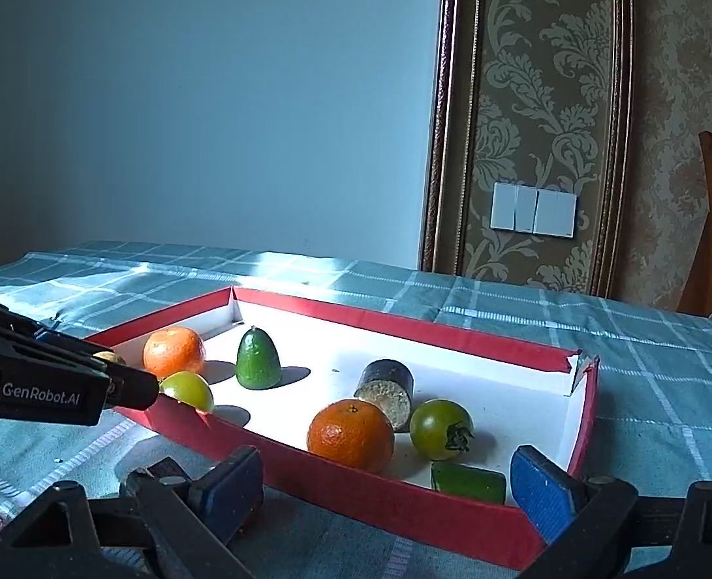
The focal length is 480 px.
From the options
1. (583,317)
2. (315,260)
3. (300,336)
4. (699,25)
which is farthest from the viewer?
(699,25)

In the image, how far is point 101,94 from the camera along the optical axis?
945mm

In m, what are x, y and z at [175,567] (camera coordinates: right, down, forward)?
(-0.028, 0.041, 0.061)

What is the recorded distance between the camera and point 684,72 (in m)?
0.87

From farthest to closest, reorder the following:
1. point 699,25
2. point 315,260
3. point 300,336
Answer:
point 699,25 → point 315,260 → point 300,336

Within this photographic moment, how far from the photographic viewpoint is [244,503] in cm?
11.0

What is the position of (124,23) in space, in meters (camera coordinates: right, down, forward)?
(-0.532, -0.617, 0.906)

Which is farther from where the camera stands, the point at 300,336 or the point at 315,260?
the point at 315,260

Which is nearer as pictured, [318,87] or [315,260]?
[315,260]

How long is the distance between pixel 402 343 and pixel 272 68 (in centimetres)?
75.3

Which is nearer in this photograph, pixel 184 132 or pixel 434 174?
pixel 434 174

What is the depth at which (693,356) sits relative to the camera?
0.44 m

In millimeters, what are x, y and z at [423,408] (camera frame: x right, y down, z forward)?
(36, 64, 256)

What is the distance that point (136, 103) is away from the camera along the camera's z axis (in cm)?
95.0

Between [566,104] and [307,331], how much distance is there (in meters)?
0.75

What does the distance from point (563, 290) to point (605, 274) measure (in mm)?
101

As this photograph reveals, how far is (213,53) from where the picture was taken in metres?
0.92

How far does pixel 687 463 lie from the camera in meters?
0.24

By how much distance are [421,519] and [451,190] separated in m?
0.77

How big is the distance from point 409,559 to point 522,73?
2.949 feet

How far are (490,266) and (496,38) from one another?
1.488 feet

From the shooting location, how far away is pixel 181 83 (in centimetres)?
93.5

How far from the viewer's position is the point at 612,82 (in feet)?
2.75
